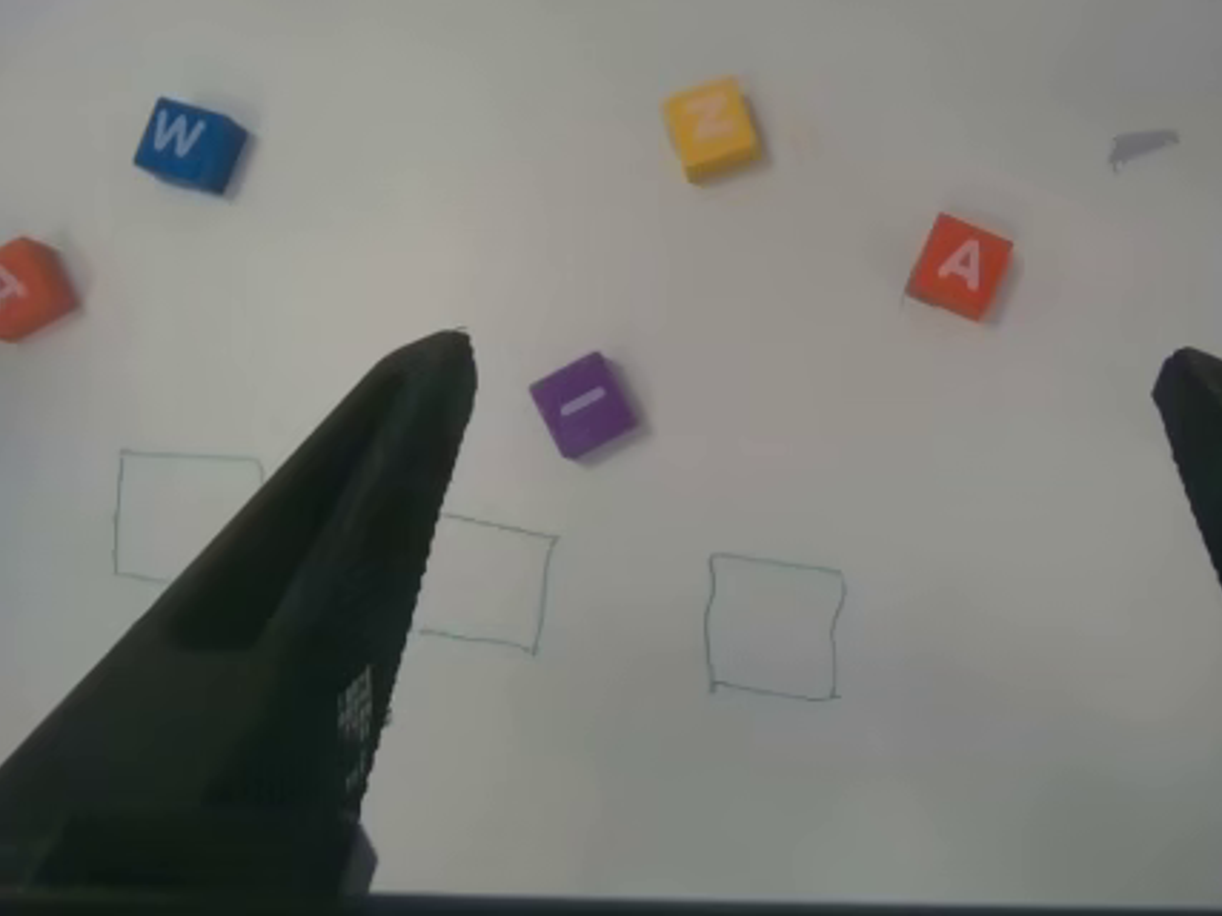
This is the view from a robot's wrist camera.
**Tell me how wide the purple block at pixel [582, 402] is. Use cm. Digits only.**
2.9

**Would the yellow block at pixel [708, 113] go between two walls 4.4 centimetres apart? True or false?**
True

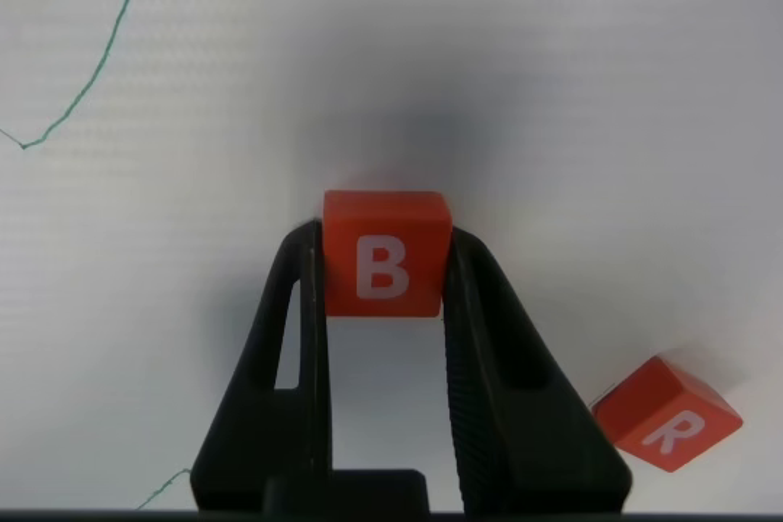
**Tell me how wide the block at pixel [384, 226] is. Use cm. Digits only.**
2.8

